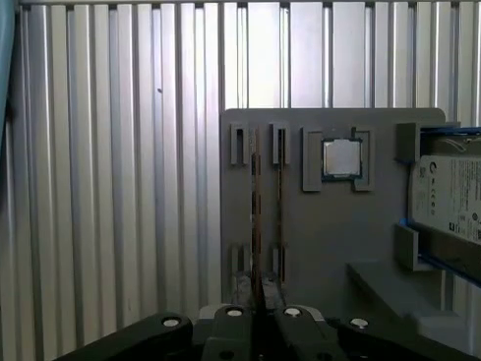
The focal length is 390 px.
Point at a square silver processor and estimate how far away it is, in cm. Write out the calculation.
Location: (340, 153)
Endpoints: (341, 139), (341, 178)
Size in the image = 178 − 139 = 39 px
Real size ≈ 3.5 cm
Distance = focal length × real size ÷ size in the image = 390 × 3.5 ÷ 39 = 35.0 cm
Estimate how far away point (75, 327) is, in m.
0.367
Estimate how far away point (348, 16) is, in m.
0.356
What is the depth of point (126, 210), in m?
0.363
